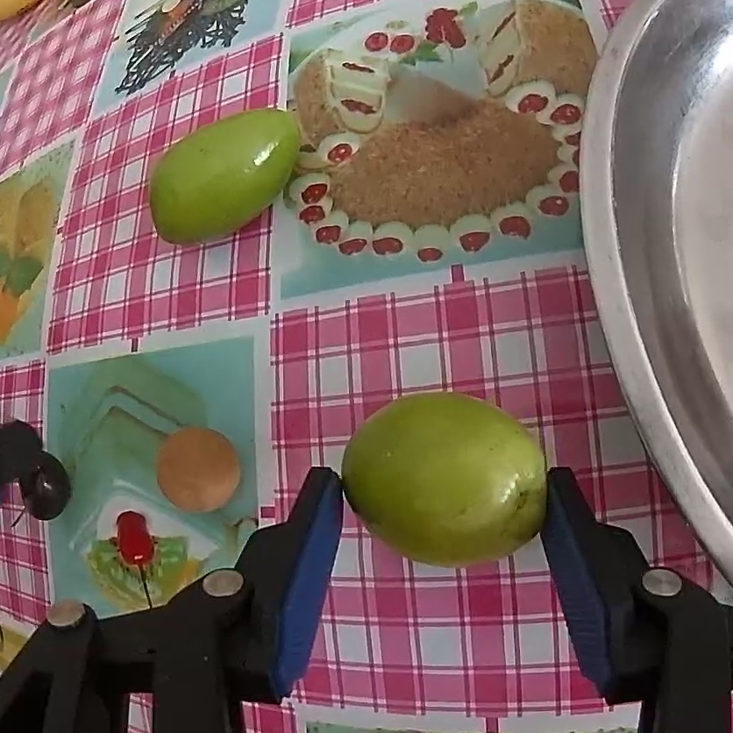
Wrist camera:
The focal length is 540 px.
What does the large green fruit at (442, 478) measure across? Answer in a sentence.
From the image, the width of the large green fruit at (442, 478) is estimated at 0.043m.
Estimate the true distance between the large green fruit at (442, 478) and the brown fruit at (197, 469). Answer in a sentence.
In the real scene, the large green fruit at (442, 478) and the brown fruit at (197, 469) are separated by 0.081m, point to point.
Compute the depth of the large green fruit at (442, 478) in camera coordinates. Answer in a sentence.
The distance between the lens and the large green fruit at (442, 478) is 0.102m.
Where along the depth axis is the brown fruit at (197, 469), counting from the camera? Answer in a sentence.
Along the camera's viewing axis, the brown fruit at (197, 469) is 0.141m out.
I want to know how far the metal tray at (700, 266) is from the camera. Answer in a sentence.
The estimated depth of the metal tray at (700, 266) from the camera is 0.133m.
